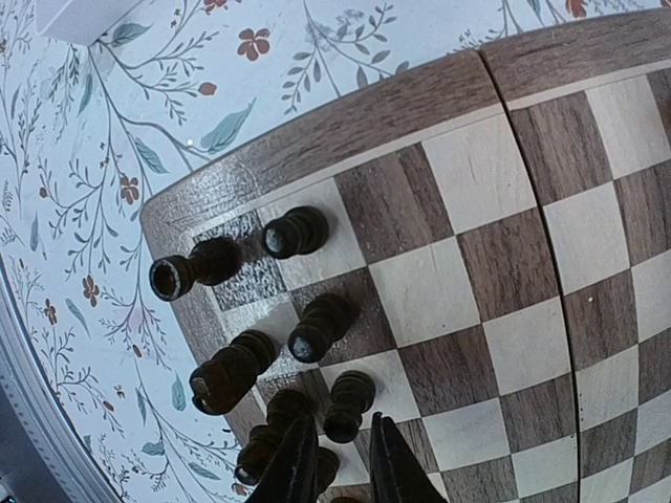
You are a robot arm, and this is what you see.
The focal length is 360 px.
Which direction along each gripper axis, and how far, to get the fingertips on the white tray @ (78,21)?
Left by 13.9cm / up by 14.2cm / forward by 10.6cm.

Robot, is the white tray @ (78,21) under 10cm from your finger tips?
No.

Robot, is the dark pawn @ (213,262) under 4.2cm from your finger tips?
No.

